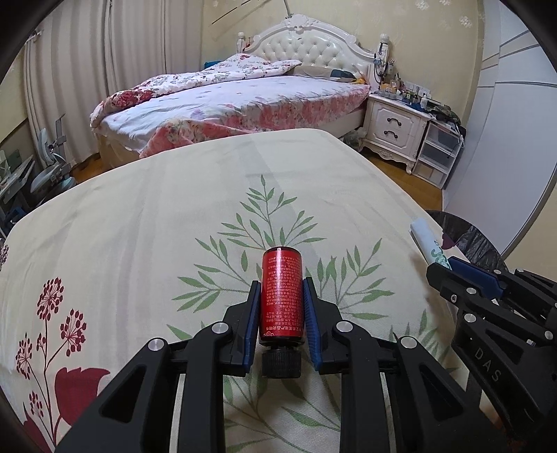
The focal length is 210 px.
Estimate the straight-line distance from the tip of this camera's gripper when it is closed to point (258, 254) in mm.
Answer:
47

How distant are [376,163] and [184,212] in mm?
1783

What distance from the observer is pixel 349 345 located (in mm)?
65

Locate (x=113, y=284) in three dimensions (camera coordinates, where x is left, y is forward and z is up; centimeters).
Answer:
(14.5, 13.8, -4.3)

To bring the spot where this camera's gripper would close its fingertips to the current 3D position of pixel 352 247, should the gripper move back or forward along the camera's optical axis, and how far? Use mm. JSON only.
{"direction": "forward", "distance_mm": 46}

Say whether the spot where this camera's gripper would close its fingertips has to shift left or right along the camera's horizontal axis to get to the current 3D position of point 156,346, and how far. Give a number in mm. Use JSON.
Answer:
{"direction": "left", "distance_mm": 45}

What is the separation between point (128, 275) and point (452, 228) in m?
0.509

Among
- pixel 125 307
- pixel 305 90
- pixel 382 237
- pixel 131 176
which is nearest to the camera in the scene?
pixel 125 307

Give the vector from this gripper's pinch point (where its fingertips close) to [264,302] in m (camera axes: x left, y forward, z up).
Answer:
(0.008, -0.029, 0.001)

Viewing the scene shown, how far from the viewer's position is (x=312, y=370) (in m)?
0.109

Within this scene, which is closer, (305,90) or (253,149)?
(253,149)

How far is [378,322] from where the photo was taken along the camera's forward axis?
0.129 m

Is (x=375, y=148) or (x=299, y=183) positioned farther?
(x=375, y=148)

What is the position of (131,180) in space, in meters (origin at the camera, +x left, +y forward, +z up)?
(0.218, 0.247, 0.077)

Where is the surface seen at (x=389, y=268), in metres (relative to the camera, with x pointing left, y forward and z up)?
(-0.090, 0.161, -0.028)

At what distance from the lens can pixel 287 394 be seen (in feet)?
0.323

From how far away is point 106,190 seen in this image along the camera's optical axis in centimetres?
23.2

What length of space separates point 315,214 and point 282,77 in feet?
5.273

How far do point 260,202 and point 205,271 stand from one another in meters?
0.091

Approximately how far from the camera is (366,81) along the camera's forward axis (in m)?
1.515

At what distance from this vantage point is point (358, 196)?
22.6 cm

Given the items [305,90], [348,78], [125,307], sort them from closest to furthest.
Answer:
[125,307] → [305,90] → [348,78]

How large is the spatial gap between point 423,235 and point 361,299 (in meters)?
0.071

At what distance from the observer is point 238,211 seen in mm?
204

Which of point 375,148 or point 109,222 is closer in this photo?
point 109,222

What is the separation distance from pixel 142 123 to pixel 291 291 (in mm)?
773

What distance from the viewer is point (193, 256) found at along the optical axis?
0.165 metres
